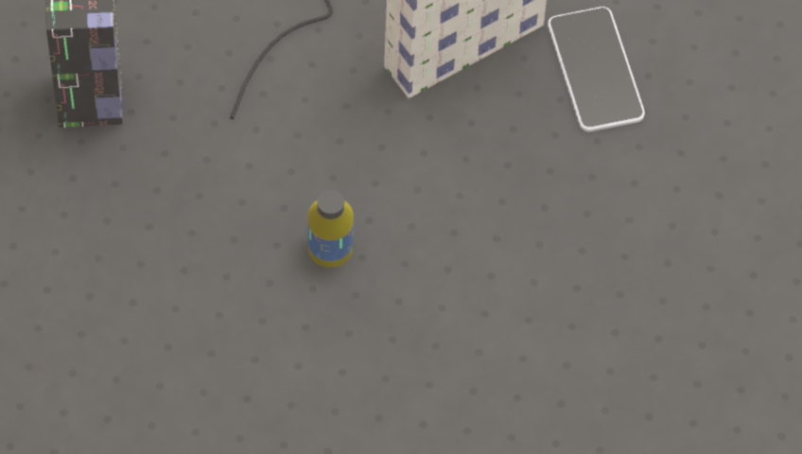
What's the depth to the phone located at <596, 69>? I need it in meters. Number only.
3.65

Give me the range from the camera to the point at <658, 374>. I need it in meters. Number only.
3.46

How far back from the lens is the point at <336, 260>? I need it in meters. Number only.
3.51

Quick sanity check: the point at <409, 37> more than 2 metres out from the camera?
Yep.

Need depth of the bottle located at <330, 230> from the camera. I need it in meters. Number only.
3.45

